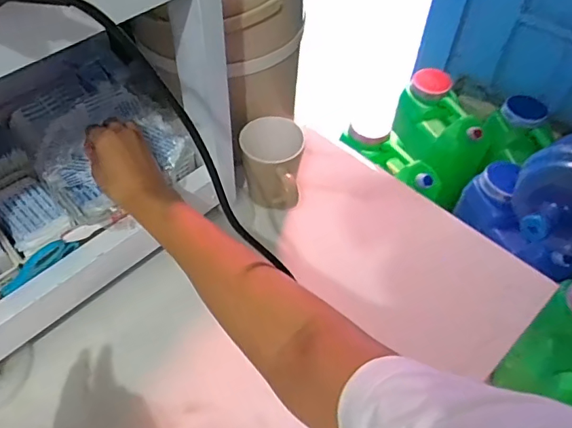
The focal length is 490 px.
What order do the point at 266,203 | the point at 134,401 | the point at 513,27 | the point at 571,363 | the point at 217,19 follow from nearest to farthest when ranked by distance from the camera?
the point at 217,19 → the point at 134,401 → the point at 266,203 → the point at 571,363 → the point at 513,27

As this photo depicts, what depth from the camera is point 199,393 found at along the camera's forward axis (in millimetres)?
502

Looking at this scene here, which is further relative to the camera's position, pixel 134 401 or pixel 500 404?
pixel 134 401

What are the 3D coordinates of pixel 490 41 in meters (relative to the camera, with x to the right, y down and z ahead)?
(0.607, -0.517, 1.502)

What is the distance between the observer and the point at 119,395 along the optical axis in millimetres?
494

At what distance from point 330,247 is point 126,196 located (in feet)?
0.862

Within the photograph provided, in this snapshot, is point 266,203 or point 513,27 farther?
point 513,27

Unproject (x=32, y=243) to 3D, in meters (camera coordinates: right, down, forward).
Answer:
(-0.263, 0.031, 0.489)

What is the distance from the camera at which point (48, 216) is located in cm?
50.6

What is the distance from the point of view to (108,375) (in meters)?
0.504

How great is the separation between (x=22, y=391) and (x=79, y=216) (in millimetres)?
187

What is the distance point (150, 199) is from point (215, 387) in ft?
0.675

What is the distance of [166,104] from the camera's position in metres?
0.579

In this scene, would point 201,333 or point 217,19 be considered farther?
point 201,333

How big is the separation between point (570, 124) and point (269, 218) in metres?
1.339

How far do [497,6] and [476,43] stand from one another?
0.405 ft

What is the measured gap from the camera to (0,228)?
1.630 ft

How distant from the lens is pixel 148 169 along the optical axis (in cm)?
48.3

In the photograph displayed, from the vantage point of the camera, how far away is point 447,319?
23.57 inches

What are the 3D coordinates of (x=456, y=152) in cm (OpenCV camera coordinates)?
(48.9, -17.9, 145.7)

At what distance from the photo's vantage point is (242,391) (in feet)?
1.639

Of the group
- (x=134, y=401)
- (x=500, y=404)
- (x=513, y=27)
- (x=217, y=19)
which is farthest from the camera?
(x=513, y=27)

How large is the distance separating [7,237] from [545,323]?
3.644ft
